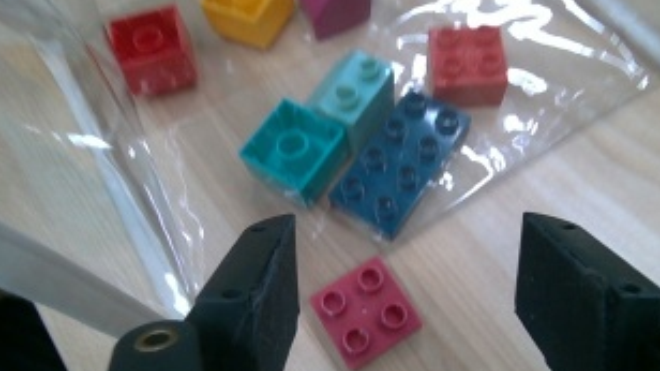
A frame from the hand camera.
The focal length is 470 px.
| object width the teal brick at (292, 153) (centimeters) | 4 |
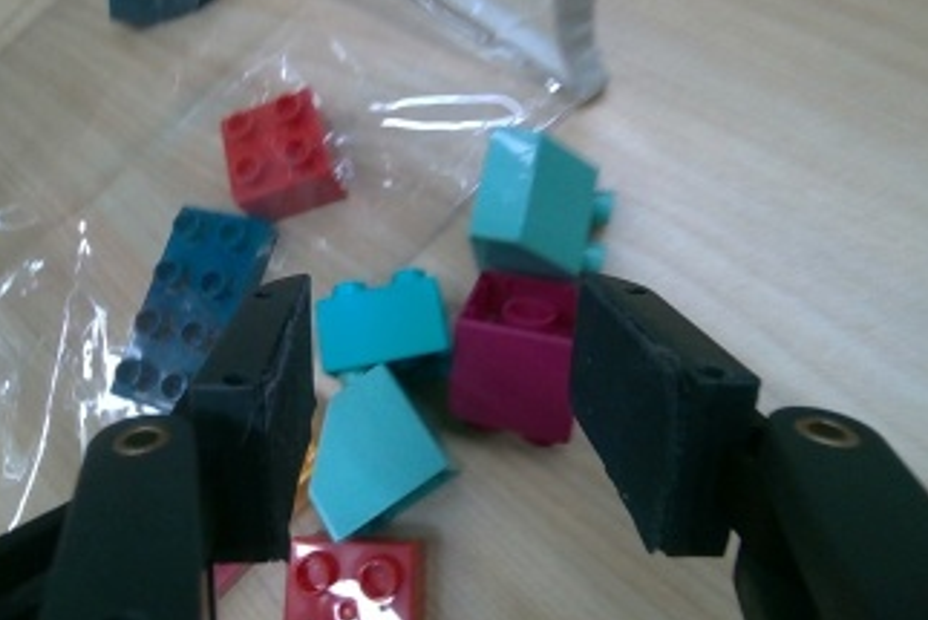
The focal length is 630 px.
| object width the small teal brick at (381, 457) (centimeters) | 3 |
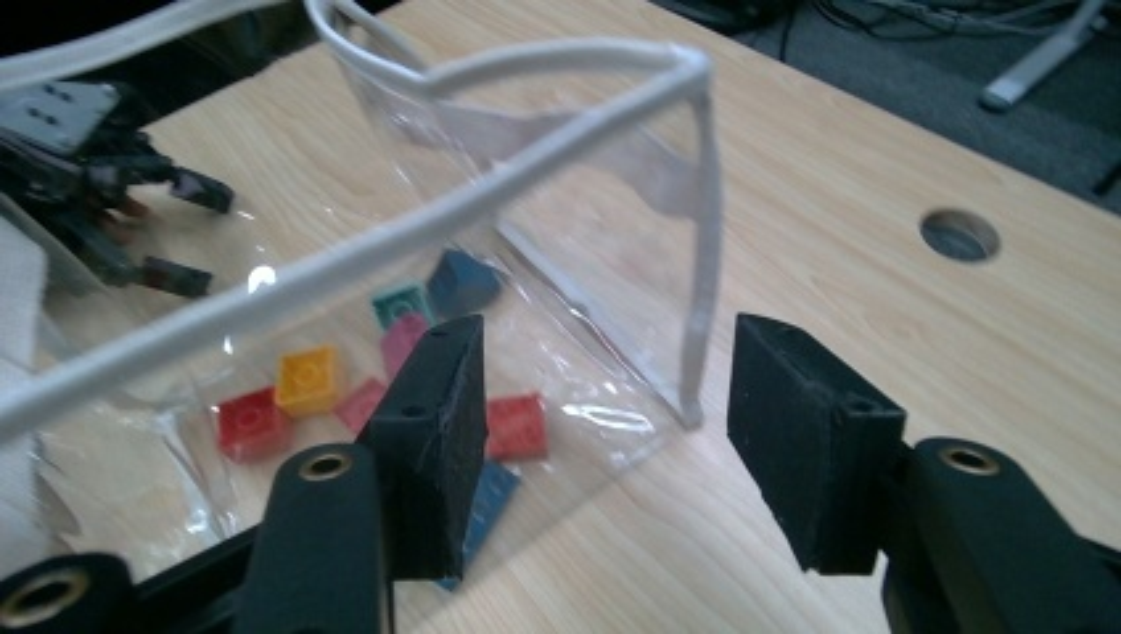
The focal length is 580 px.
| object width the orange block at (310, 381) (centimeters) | 4 |
